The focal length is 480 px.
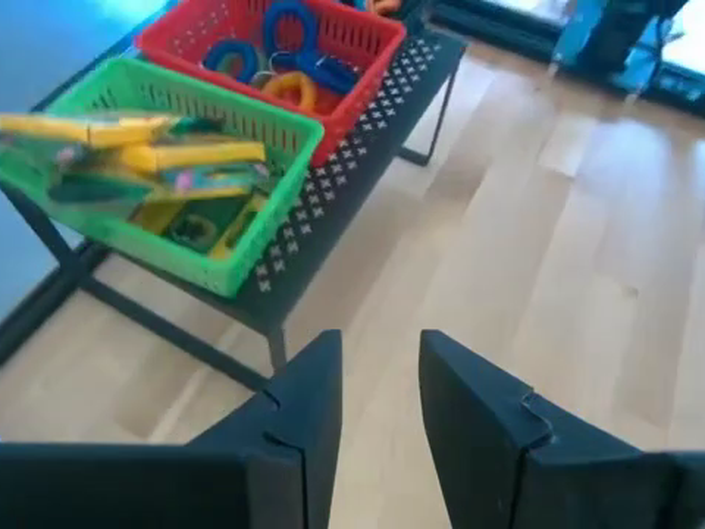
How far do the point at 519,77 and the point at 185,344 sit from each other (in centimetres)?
55.7

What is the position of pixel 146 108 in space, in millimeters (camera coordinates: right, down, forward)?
(-149, -112, 335)

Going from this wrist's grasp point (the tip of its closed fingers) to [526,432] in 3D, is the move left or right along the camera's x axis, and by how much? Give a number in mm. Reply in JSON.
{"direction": "right", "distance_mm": 17}

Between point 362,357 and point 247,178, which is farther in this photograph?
point 362,357

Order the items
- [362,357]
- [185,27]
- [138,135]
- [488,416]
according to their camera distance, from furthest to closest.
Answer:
1. [362,357]
2. [185,27]
3. [138,135]
4. [488,416]

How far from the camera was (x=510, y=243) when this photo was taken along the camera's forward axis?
1.675 ft

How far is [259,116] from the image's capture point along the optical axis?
0.301 m

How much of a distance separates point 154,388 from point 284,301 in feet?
0.639

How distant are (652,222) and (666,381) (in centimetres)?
18.9

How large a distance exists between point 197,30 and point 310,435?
401 mm

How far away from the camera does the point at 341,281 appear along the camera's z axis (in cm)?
46.9

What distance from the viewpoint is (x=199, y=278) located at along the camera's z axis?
10.47 inches

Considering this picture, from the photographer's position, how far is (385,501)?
37.0 cm

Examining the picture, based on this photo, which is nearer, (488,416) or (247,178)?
(488,416)

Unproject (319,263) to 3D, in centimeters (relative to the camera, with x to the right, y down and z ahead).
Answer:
(-2.1, 0.0, 30.0)

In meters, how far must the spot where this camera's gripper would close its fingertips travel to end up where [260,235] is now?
0.177

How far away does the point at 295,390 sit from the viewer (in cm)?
7.4

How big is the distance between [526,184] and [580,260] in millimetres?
109

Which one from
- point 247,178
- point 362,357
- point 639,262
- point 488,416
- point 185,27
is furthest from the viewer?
point 639,262

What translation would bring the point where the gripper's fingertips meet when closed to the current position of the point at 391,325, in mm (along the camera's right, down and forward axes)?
(30, 37, 340)

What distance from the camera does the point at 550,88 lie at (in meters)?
0.654

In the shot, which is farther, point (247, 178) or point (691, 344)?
point (691, 344)

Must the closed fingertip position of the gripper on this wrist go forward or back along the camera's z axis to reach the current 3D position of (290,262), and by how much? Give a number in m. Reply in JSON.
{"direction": "forward", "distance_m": 0.183}

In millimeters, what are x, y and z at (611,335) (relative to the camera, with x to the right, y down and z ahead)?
(248, 68, 462)

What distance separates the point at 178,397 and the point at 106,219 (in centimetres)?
18.6

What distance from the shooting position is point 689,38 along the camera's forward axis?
27.72 inches

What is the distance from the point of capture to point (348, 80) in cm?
38.5
